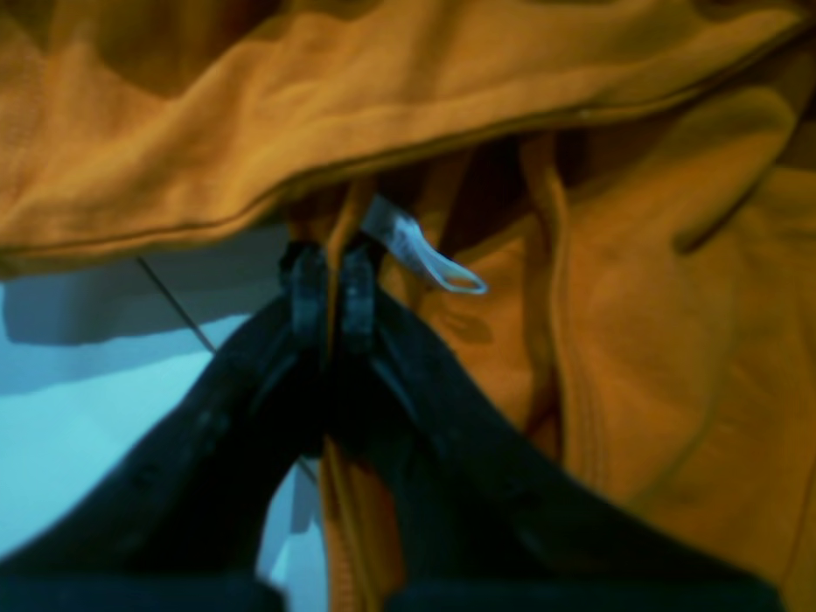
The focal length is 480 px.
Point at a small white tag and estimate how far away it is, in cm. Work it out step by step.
Location: (419, 248)
Endpoints: (368, 208), (469, 293)
Size in pixels = sqrt((469 - 368)^2 + (293 - 208)^2) = 132 px
Actual size ≈ 3.4 cm
Distance = focal length * actual size / size in pixels = 480 * 3.4 / 132 = 12.4 cm
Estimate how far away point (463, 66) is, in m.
0.11
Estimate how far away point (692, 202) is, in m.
0.12
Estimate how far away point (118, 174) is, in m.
0.10
